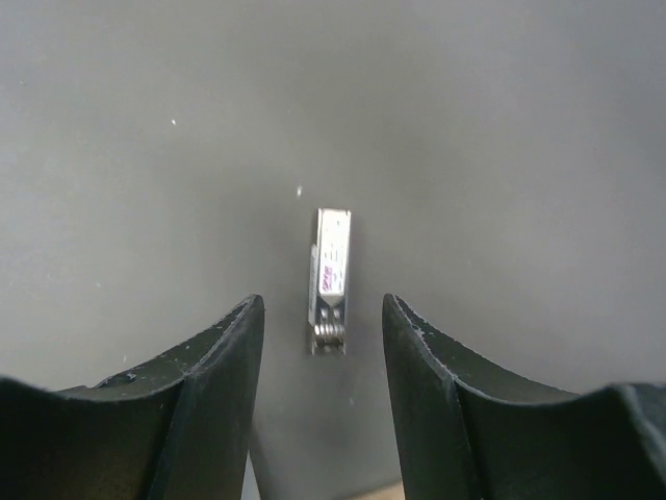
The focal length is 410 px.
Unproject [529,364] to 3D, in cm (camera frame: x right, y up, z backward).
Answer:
(9.6, -5.4, -19.8)

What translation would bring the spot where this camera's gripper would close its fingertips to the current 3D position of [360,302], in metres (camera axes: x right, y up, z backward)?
(0.015, 0.000, -0.022)

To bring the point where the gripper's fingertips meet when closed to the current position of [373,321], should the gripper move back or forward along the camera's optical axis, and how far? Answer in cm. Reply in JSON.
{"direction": "forward", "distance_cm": 2.4}

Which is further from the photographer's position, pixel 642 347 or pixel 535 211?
pixel 642 347

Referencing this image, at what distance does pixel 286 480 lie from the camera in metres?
0.17

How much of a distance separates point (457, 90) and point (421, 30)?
1.11 inches

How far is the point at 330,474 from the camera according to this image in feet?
0.57

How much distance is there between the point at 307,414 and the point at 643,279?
0.618 ft

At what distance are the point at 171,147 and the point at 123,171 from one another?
0.02m

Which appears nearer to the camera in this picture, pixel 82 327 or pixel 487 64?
pixel 82 327

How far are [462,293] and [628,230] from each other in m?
0.10

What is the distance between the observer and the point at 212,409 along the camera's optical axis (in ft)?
0.27

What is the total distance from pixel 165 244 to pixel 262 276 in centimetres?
3.7

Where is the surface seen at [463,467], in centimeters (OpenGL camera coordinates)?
(2.0, -3.3, -6.2)

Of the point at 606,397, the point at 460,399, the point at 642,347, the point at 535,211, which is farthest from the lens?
the point at 642,347

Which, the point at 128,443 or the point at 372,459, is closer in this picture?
the point at 128,443

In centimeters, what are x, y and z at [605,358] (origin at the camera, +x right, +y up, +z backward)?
(14.3, -5.5, -21.1)

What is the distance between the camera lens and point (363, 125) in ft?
0.54

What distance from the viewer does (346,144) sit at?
0.16m

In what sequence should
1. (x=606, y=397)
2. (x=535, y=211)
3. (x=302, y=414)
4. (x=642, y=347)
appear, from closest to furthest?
(x=606, y=397) < (x=302, y=414) < (x=535, y=211) < (x=642, y=347)

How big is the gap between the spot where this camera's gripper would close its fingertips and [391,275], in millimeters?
39

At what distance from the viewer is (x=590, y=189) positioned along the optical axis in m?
0.20

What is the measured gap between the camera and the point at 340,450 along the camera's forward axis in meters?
0.17

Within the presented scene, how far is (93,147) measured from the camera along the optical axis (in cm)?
13.9

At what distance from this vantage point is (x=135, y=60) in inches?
5.50

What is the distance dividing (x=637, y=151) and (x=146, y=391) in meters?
0.24

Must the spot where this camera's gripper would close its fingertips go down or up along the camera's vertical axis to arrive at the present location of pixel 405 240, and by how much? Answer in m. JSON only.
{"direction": "up", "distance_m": 0.026}
